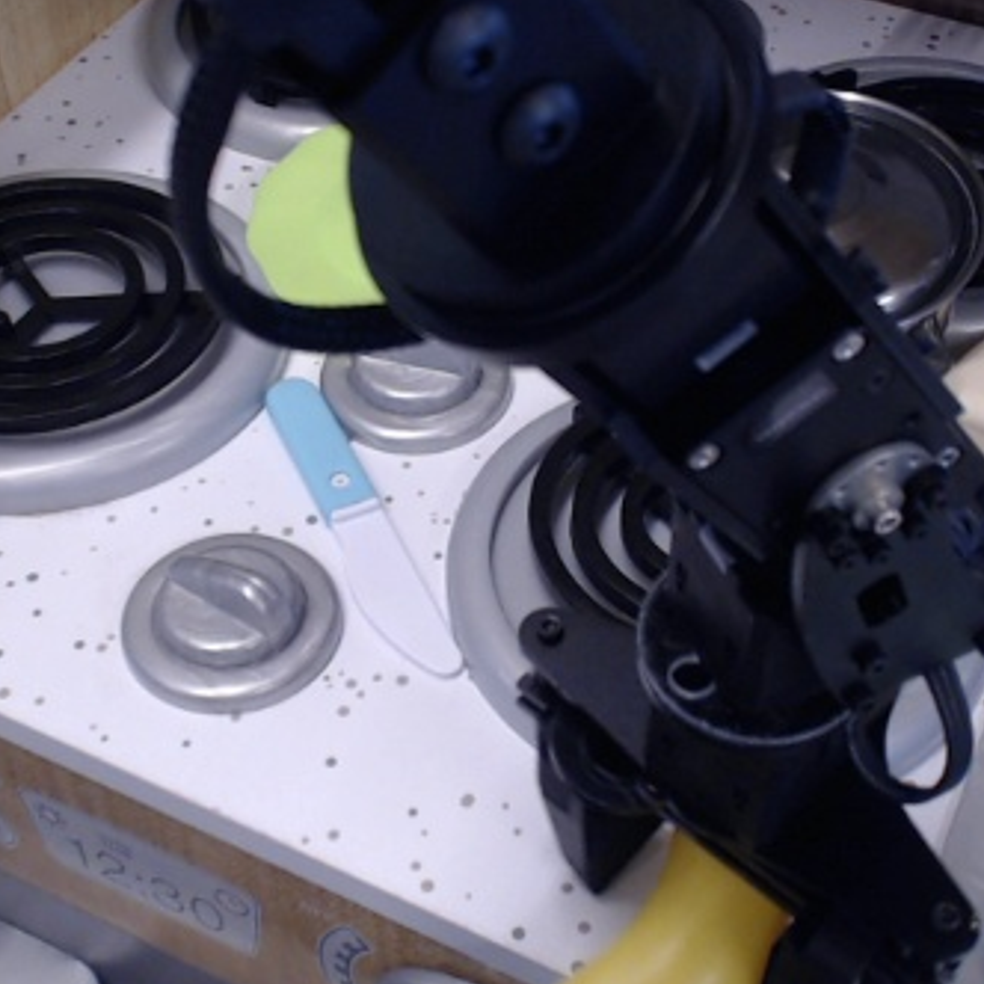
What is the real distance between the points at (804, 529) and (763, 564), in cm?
3.4
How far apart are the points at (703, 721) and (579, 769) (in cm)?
7.0
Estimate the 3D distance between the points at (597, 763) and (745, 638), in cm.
9.2
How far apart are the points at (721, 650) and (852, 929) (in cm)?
7.8
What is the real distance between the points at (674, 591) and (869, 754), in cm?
6.6
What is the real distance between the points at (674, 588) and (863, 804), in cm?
6.6
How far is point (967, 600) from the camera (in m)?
0.272
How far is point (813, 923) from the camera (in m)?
0.334
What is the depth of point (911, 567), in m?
0.256
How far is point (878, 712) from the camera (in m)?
0.337
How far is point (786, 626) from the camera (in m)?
0.270
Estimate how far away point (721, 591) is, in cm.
27.5
